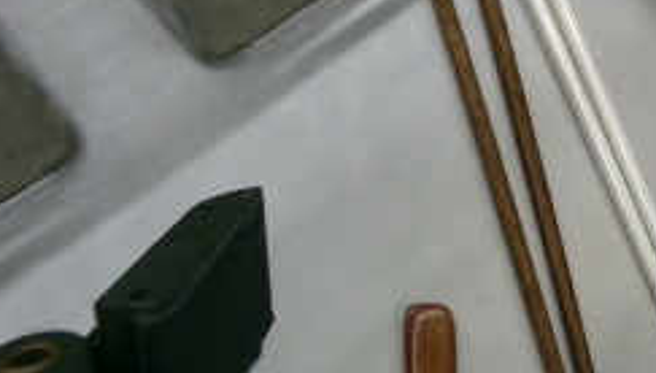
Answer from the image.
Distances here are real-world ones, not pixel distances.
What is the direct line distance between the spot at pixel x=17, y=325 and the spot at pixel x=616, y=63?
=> Estimated: 222 mm.
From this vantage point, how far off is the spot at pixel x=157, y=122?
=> Depth: 206 mm.
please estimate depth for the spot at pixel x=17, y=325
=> Maybe 186 mm.
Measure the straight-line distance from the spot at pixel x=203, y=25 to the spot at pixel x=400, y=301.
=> I'd say 106 mm.
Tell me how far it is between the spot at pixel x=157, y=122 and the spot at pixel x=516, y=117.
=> Roughly 124 mm in a straight line.
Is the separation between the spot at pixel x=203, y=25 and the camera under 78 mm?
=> No.
